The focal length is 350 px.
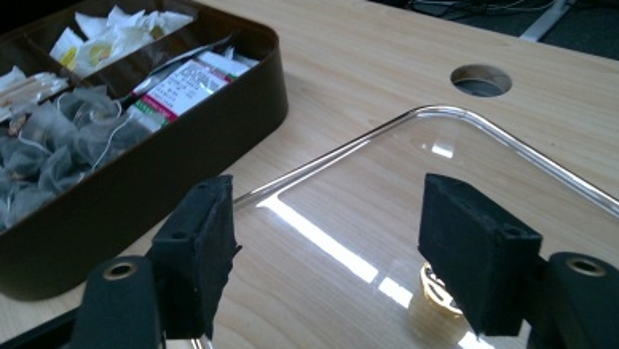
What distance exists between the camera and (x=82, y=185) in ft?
0.591

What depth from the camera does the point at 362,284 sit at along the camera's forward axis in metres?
0.198

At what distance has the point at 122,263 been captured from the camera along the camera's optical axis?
0.215 feet

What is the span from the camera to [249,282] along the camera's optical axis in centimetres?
20.4

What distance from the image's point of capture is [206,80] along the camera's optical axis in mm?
254

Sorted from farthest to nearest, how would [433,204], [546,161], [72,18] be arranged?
[72,18] → [546,161] → [433,204]

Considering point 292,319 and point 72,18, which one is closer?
point 292,319

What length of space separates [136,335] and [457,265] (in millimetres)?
70

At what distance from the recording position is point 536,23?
4.878 feet

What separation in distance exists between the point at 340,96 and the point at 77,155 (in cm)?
21.0

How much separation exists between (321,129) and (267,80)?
61mm

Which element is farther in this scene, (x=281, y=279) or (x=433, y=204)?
(x=281, y=279)

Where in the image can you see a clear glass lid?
(473,180)

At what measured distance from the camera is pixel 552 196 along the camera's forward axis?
22.6cm

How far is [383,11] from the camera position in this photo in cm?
40.8

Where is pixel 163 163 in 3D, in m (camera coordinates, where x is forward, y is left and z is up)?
(0.215, 0.092, 0.007)

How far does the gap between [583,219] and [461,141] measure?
88 millimetres

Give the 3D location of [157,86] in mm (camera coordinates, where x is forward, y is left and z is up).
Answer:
(258, 116, 67)
